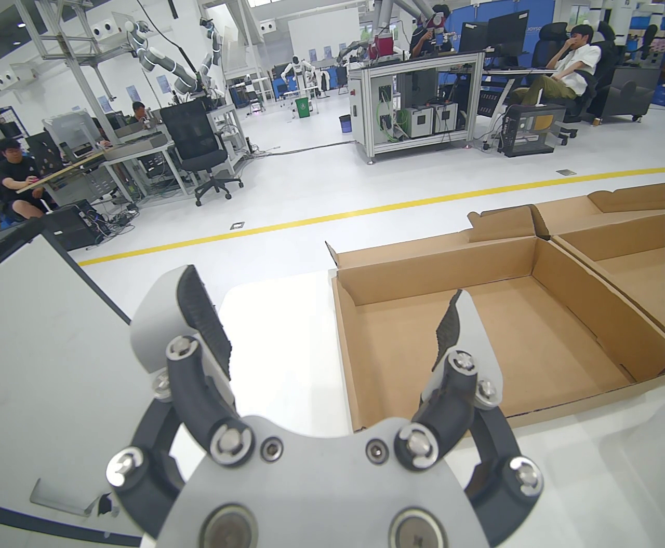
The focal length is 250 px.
Operator: What is the distance between the camera and the spot at pixel (x=460, y=193)?
Robot: 2.03 metres.
Operator: What's the depth of the spot at pixel (x=569, y=110) in this frame?
Robot: 2.53 metres.
Operator: nearer the camera? the spot at pixel (x=594, y=289) or the spot at pixel (x=251, y=36)
Robot: The spot at pixel (x=594, y=289).
Operator: What is the distance between the camera and the spot at pixel (x=497, y=58)?
Robot: 2.48 metres.
